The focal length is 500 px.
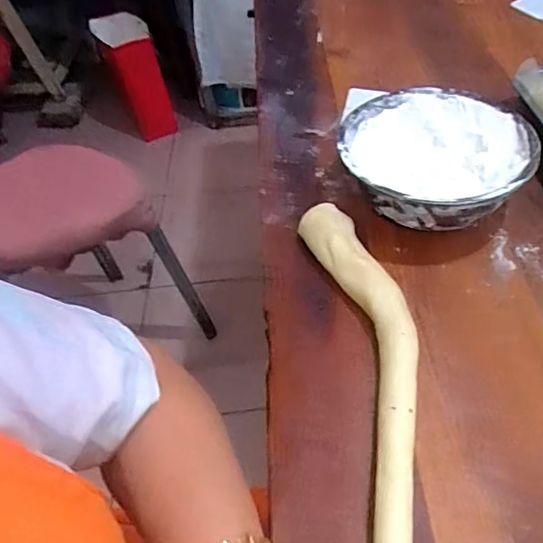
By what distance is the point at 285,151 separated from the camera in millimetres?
749

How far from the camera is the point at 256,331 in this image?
1.273 m

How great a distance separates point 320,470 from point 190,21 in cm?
184.4

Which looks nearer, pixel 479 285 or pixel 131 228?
pixel 479 285

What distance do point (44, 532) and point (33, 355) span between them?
0.282 feet

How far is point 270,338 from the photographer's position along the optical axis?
0.511 metres

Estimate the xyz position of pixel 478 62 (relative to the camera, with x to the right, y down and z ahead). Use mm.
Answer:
(387, -390, 890)

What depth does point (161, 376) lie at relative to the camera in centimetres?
35.4

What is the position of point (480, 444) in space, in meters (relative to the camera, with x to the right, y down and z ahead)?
(0.177, 0.146, 0.406)

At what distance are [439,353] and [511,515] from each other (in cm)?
15.1

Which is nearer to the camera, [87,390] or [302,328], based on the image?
[87,390]

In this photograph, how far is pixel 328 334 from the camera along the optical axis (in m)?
0.498

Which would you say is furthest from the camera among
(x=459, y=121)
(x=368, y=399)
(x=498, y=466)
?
(x=459, y=121)

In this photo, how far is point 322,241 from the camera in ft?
1.801

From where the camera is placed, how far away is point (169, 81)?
7.130 feet

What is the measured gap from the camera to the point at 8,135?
7.058 feet

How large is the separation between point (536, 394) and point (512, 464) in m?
0.072

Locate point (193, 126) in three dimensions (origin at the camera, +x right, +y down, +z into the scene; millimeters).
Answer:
(-313, -605, 2157)

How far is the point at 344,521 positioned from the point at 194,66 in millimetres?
1945

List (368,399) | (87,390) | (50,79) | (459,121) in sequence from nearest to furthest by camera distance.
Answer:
(87,390) < (368,399) < (459,121) < (50,79)

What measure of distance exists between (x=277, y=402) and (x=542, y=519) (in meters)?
0.232

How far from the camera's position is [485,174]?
0.541m
